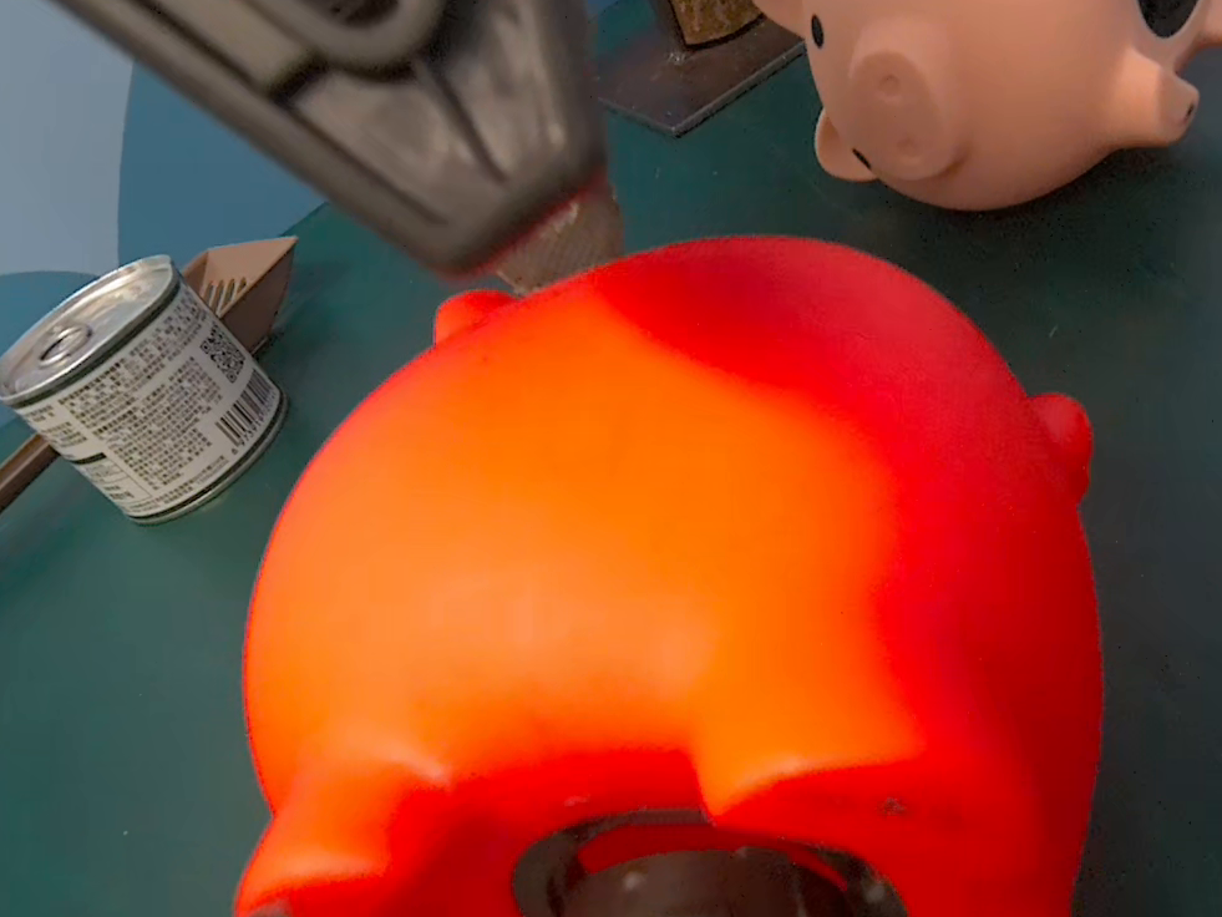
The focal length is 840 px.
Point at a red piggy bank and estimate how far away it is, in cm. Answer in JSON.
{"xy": [675, 586], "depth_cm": 7.8}
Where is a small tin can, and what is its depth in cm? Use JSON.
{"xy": [127, 378], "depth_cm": 29.8}
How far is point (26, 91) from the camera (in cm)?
45.8
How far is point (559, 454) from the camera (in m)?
0.088
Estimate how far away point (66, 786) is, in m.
0.244
